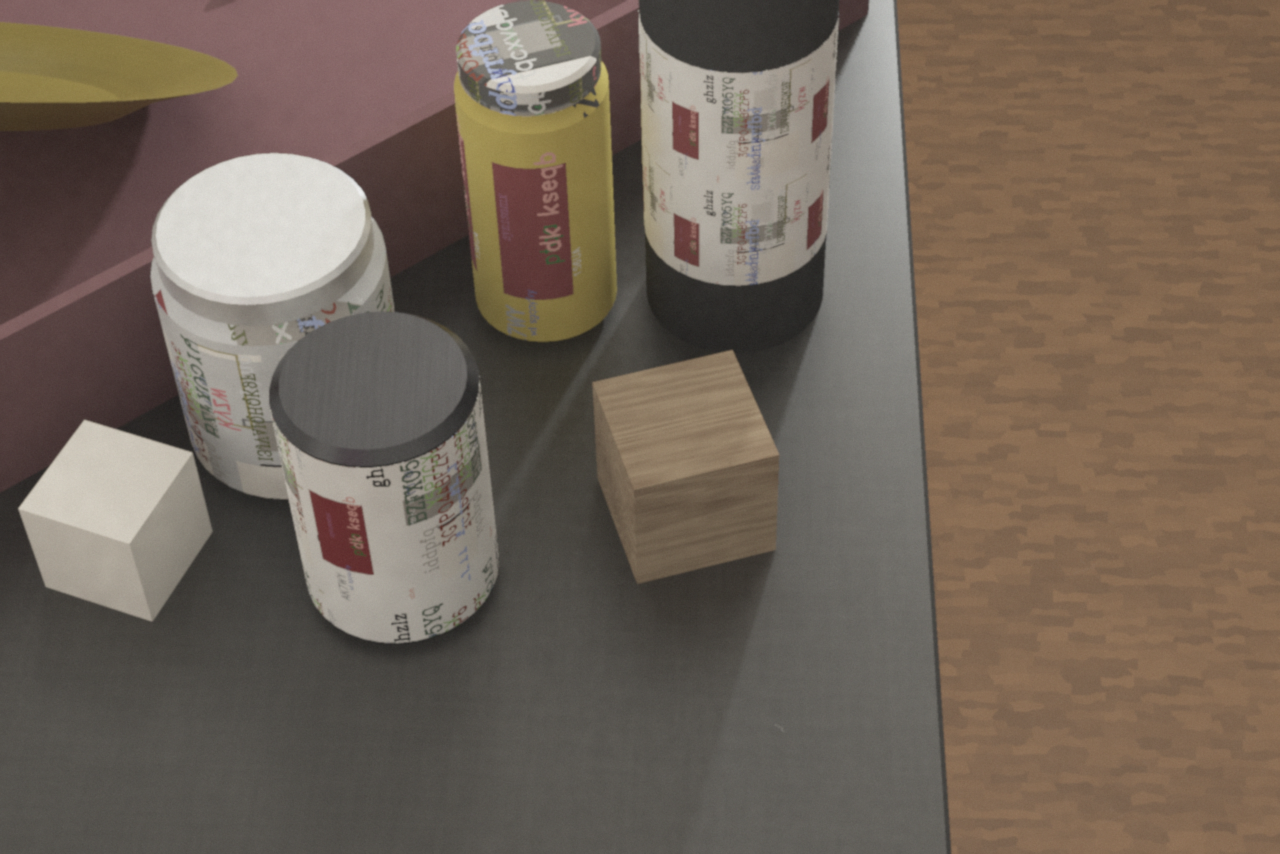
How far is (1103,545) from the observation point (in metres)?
2.063

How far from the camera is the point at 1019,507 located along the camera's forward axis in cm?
209.4

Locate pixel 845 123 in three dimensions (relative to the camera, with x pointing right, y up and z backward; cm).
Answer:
(9.4, 14.0, -105.4)

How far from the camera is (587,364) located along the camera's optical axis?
956 millimetres

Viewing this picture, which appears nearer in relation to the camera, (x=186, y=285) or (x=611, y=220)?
(x=186, y=285)

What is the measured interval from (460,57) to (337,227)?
0.083 meters

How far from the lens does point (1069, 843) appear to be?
1859 mm

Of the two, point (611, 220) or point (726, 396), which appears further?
point (611, 220)

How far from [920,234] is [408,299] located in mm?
1414

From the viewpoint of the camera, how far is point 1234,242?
231.9 cm

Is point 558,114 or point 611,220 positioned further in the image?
point 611,220

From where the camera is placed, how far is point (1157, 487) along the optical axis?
2.107 metres

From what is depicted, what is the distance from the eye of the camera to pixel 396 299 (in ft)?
3.227

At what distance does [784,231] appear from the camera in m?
0.912

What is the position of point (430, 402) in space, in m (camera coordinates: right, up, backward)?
(-0.073, 0.008, -0.794)

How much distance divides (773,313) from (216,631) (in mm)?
260

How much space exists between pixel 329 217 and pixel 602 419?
0.417ft
